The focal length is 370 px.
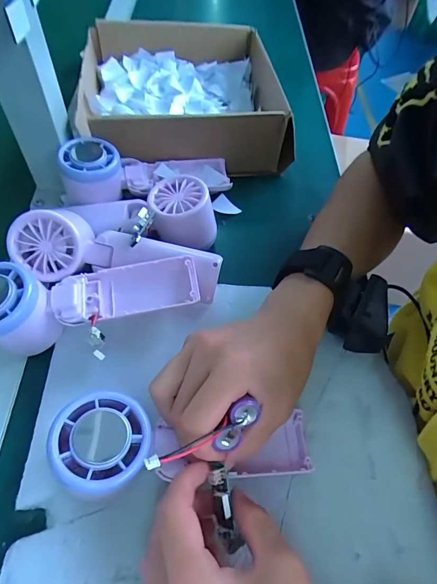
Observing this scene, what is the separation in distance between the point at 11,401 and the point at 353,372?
0.265 m

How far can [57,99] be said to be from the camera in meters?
0.360

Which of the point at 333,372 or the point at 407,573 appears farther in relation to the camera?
the point at 333,372

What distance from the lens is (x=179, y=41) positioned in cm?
48.8

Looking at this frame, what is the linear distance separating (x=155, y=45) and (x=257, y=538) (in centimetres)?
55.1

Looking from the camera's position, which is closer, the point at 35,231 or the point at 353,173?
the point at 35,231

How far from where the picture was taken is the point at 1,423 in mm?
267

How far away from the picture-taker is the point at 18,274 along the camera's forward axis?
0.890ft

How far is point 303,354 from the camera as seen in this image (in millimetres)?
240

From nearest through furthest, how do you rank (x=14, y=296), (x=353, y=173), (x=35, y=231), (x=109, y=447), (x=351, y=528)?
(x=109, y=447), (x=351, y=528), (x=14, y=296), (x=35, y=231), (x=353, y=173)

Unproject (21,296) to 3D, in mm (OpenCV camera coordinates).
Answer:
(-138, 4, 266)

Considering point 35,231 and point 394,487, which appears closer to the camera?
point 394,487

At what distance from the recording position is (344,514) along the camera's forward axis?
0.239 metres

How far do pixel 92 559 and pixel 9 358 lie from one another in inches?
6.19

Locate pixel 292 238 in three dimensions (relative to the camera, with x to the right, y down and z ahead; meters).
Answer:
(0.078, -0.055, 0.388)

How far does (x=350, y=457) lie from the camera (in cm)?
25.9

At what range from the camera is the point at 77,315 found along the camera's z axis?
0.275 m

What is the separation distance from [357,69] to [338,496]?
141.6 cm

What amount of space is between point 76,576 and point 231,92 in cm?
52.3

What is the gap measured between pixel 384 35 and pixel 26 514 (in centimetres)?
158.1

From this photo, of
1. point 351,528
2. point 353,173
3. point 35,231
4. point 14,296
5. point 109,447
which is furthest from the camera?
point 353,173

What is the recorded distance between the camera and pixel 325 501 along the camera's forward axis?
0.243 metres

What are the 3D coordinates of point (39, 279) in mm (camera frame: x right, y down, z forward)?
(-140, -9, 296)
